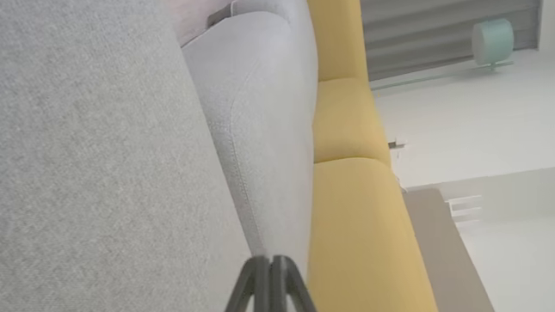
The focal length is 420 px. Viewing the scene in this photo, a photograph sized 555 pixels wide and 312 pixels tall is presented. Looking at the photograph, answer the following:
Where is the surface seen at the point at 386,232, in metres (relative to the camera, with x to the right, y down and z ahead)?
(0.336, 0.235, 1.280)

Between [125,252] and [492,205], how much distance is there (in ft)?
7.210

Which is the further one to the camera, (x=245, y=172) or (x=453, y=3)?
(x=453, y=3)

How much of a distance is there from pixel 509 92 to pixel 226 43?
8.335 ft

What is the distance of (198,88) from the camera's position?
72.0 cm

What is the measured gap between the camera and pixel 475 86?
10.456 ft

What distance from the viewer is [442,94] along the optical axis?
10.500 ft

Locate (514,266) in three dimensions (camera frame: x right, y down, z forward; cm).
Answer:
(106.5, 49.0, 184.0)

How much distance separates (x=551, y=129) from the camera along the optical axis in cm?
233.4

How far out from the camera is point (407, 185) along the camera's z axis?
6.935 feet

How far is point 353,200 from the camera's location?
1.480 metres

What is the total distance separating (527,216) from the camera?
2096 mm

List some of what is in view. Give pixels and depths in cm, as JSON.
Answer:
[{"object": "yellow seat", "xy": [371, 284], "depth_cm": 106.8}]

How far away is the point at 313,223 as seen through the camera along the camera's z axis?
1373 mm

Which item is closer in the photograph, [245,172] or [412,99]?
[245,172]

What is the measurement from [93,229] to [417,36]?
3919mm

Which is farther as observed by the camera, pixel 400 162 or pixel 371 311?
pixel 400 162

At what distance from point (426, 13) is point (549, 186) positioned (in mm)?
2104
